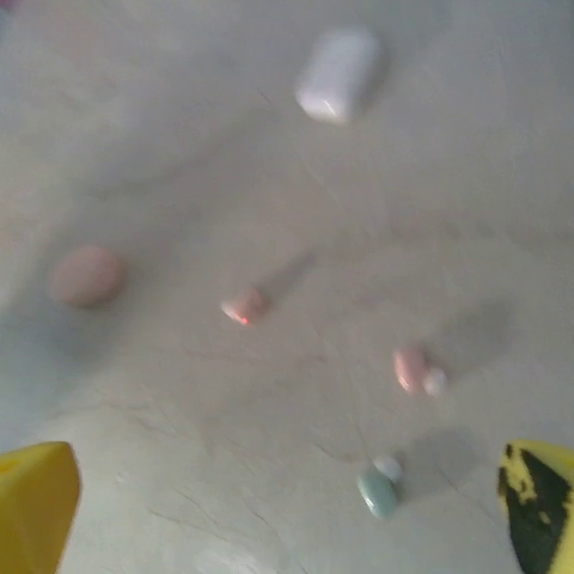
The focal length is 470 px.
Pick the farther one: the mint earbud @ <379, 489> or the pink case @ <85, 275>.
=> the pink case
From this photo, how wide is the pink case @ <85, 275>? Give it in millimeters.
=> approx. 60 mm
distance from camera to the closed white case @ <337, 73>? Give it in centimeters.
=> approx. 29.1 cm
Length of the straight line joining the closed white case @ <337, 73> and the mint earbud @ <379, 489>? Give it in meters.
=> approx. 0.239 m
